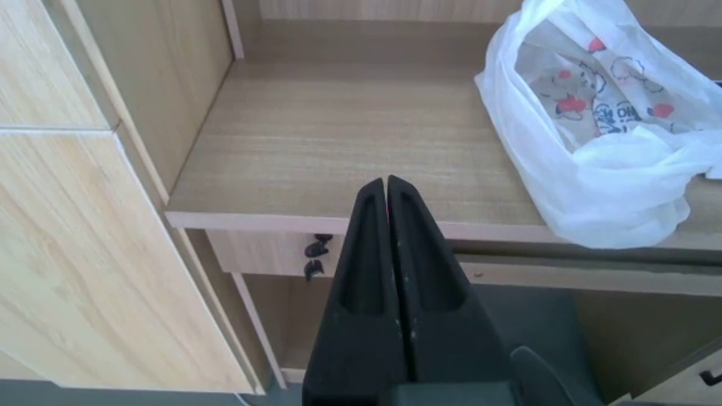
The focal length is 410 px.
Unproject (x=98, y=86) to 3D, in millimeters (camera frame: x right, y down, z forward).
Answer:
(-226, -101, 349)

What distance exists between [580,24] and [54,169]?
645mm

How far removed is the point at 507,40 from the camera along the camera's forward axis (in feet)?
1.619

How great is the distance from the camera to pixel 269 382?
91.7 centimetres

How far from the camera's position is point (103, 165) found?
399mm

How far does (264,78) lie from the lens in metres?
0.616

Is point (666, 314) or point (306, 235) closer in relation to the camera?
point (306, 235)

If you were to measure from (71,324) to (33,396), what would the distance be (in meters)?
0.432

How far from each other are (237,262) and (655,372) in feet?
2.847

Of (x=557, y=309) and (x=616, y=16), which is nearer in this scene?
(x=616, y=16)

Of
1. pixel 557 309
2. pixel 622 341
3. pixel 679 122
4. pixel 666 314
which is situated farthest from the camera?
pixel 557 309

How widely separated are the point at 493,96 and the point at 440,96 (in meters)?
0.118

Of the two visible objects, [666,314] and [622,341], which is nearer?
[666,314]

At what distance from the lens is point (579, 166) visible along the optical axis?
0.376 m

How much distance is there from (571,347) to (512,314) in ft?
0.529

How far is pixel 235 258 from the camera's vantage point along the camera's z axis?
20.82 inches

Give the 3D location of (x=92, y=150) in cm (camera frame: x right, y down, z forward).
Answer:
(-25.7, -5.1, 38.6)

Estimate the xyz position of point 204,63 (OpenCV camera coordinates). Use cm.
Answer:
(-20.7, -18.5, 54.3)

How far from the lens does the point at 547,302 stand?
3.852ft

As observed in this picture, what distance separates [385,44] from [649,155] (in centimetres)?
42.7

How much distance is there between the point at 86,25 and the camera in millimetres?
318

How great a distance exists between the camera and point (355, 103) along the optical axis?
58.4 centimetres

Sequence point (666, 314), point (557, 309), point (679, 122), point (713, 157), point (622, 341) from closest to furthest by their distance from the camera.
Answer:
point (713, 157) < point (679, 122) < point (666, 314) < point (622, 341) < point (557, 309)
